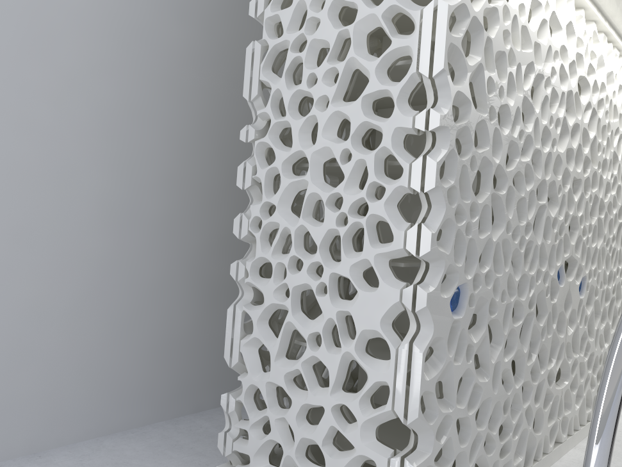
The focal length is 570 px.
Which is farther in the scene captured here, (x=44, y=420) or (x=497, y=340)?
(x=44, y=420)

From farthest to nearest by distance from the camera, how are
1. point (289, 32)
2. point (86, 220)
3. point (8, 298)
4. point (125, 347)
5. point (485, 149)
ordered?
point (125, 347)
point (86, 220)
point (8, 298)
point (289, 32)
point (485, 149)

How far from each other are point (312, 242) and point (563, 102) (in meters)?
1.86

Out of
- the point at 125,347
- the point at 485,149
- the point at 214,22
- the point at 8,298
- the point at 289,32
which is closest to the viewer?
the point at 485,149

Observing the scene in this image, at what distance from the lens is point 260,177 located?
3.11 meters

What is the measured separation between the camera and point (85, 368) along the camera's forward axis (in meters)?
3.69

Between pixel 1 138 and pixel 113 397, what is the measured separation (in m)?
1.82

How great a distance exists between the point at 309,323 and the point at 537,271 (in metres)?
1.55

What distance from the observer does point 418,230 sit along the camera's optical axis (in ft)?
8.36

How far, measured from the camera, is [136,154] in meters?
3.88

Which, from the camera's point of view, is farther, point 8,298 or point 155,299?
point 155,299

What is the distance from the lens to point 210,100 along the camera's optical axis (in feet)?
14.2

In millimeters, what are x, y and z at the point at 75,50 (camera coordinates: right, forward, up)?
(-1459, 3507, 1137)

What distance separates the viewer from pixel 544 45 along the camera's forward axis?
3310 millimetres

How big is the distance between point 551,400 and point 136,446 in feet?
9.08

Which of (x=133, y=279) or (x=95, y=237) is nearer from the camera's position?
(x=95, y=237)

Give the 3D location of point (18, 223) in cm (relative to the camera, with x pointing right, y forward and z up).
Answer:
(-171, 332, 6)

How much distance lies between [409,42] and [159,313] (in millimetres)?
2615

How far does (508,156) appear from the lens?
10.6 feet

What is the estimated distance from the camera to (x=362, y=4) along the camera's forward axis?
2.71m

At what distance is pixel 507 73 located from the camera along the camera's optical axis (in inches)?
115

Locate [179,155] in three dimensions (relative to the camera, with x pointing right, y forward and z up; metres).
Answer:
(-0.96, 4.14, 0.57)

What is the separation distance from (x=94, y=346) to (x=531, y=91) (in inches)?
126
